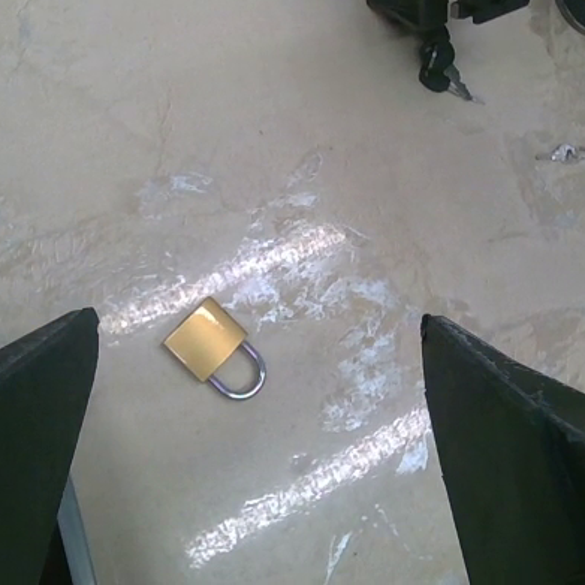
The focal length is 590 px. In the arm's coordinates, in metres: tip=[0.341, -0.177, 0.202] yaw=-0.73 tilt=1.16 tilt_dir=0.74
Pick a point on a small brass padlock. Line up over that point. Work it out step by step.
Small brass padlock: at (208, 337)
Where the gripper would land: (186, 373)
Gap right in the picture ~ 0.009 m
Gap up in the picture ~ 0.018 m
Picture right, in the arm's axes = (cos(yaw), sin(yaw)) = (cos(-0.73), sin(-0.73)) = (0.745, -0.667)
Picture up, in the arm's axes = (-sin(yaw), cos(yaw)) = (0.667, 0.745)
Move = gap right * picture right + gap up * picture up = 0.009 * (0.745, -0.667) + 0.018 * (0.667, 0.745) = (0.019, 0.007) m
Goal = tip + move = (0.341, -0.177) + (0.019, 0.007) = (0.360, -0.170) m
Distance to move = sqrt(0.019**2 + 0.007**2) = 0.02025 m
Lined up to begin with (within 0.02 m)? 0.02025 >= 0.02, so no
